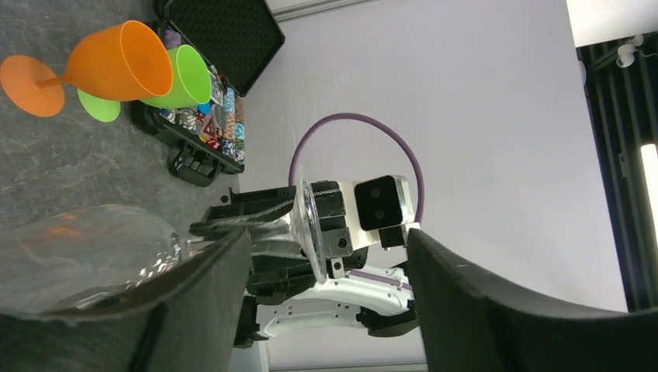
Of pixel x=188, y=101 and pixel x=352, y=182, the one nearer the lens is pixel x=352, y=182.
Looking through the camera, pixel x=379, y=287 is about 0.463m away.
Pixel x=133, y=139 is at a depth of 0.568m.
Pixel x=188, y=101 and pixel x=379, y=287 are 0.371m apart.
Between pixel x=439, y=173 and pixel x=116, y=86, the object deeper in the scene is pixel x=439, y=173.
